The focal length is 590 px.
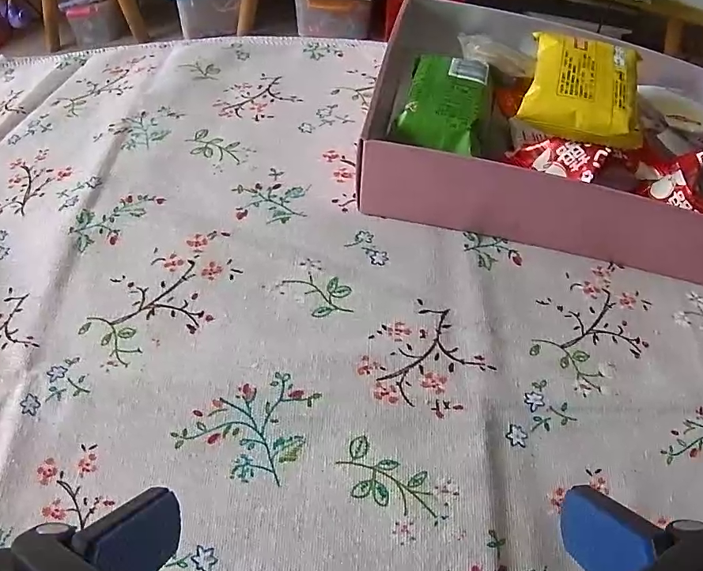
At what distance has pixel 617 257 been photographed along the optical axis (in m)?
0.283

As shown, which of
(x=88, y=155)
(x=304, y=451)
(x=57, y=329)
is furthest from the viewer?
(x=88, y=155)

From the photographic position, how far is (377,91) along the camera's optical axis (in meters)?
0.293

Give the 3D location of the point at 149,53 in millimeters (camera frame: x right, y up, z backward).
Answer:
(-155, 182, -413)

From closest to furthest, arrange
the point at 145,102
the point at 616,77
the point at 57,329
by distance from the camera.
the point at 57,329, the point at 616,77, the point at 145,102

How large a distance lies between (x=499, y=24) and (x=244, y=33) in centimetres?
85.3

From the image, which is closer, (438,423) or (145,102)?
(438,423)

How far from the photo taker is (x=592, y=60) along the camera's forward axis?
276 millimetres

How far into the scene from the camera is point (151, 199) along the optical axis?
11.92 inches

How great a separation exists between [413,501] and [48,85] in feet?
1.283

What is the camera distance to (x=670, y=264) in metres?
0.277

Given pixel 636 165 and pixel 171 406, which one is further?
pixel 636 165

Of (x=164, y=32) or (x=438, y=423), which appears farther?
(x=164, y=32)

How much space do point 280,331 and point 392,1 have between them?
0.949m

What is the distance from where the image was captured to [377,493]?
0.202m

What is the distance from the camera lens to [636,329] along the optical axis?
0.849 feet

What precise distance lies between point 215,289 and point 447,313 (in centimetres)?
10.4

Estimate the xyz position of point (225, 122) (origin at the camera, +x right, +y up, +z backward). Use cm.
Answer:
(-7.7, 10.1, -34.9)

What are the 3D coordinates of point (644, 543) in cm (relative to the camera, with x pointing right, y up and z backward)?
(5.3, -4.6, -9.0)

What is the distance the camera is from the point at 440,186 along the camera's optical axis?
27.3 cm

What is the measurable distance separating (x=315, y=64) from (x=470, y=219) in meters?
0.187

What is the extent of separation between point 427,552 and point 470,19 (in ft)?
1.165

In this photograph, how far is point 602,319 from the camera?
263mm
